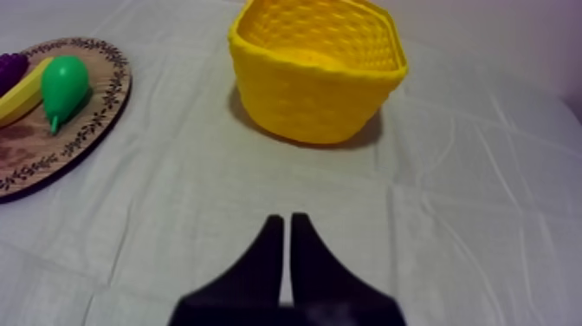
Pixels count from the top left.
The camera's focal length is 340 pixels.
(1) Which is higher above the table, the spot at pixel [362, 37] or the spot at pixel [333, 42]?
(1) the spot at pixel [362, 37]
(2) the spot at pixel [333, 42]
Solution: (1) the spot at pixel [362, 37]
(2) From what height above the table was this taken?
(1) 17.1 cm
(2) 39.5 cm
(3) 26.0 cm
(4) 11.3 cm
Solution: (3) 26.0 cm
